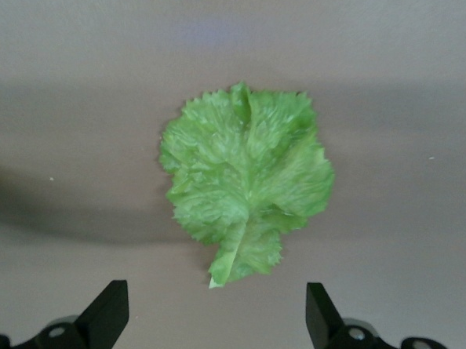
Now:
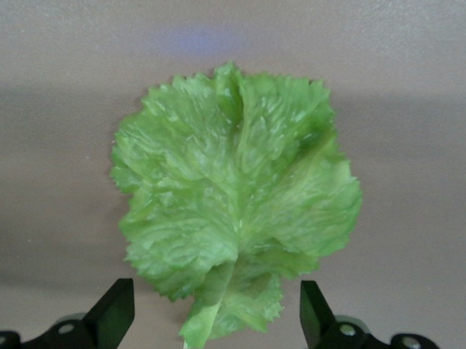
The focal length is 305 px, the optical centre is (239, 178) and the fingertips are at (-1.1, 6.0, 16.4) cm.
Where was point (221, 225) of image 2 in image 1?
[236, 195]
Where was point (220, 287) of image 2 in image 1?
[237, 239]
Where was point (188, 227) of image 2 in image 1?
[214, 196]
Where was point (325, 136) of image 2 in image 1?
[309, 131]
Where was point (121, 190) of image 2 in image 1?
[167, 172]
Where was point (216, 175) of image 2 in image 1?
[232, 159]
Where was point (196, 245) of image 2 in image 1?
[220, 208]
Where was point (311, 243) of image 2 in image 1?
[299, 206]
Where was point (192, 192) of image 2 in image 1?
[216, 172]
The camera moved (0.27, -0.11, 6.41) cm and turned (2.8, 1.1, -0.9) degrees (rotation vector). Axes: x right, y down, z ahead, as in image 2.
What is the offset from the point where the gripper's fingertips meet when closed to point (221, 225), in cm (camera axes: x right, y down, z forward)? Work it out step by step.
Match in image 1: (236, 195)
Lens distortion: small
Corrected for the turn = (236, 195) rotated by (-2.8, -1.1, 0.9) degrees = (230, 210)
Shift in y = 210 - 225 = -15 px
Pixels from centre = 210 - 178 = 32 px
Depth = (focal length * move down - pixels from centre * move ahead) / shift = (305 * (-0.11) - 32 * 6.41) / (-15) = (-33.55 - 205.12) / (-15) = -238.67 / (-15) = 15.9 cm
Right of the camera = (x - centre x) * depth / focal length = (221 - 239) * 15.9 / 305 = -0.9 cm
Down from the camera = (y - centre y) * depth / focal length = (225 - 178) * 15.9 / 305 = 2.5 cm
From the fingertips = (right, down, depth) - fingertips = (-0.9, 2.5, 15.9) - (-1.1, 6.0, 16.4) = (0.2, -3.5, -0.5) cm
Between the fingers? no
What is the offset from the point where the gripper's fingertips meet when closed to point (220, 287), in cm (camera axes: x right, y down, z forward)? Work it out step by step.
Match in image 1: (237, 239)
Lens distortion: small
Corrected for the turn = (237, 239) rotated by (-2.8, -1.1, 0.9) degrees = (230, 255)
Shift in y = 255 - 287 = -32 px
Pixels from centre = 255 - 178 = 77 px
Depth = (focal length * move down - pixels from centre * move ahead) / shift = (305 * (-0.11) - 77 * 6.41) / (-32) = (-33.55 - 493.57) / (-32) = -527.12 / (-32) = 16.5 cm
Right of the camera = (x - centre x) * depth / focal length = (220 - 239) * 16.5 / 305 = -1.0 cm
Down from the camera = (y - centre y) * depth / focal length = (287 - 178) * 16.5 / 305 = 5.9 cm
From the fingertips = (right, down, depth) - fingertips = (-1.0, 5.9, 16.5) - (-1.1, 6.0, 16.4) = (0.1, -0.1, 0.1) cm
Between the fingers? yes
